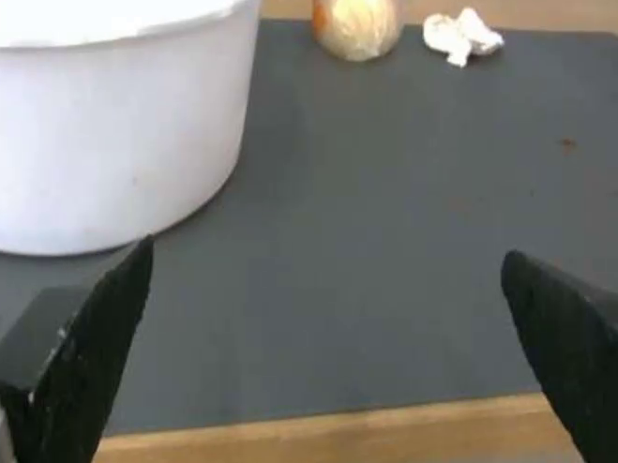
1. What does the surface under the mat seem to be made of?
Wood
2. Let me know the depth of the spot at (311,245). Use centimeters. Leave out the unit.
24.6
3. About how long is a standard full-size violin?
About 60 centimetres
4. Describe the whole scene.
A dark grey mat lies on a light wooden surface, with a large white rounded container on its left side. At the far edge are a shiny, pale rounded object with an orange patch and a small crumpled white piece of something. Two black gripper fingers reach in from the lower left and the right.
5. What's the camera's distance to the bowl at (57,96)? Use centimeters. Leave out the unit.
15.9
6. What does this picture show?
A robot or hand-held gripper's view of a dark mat on a wooden surface, with a white container and a couple of small items on it.
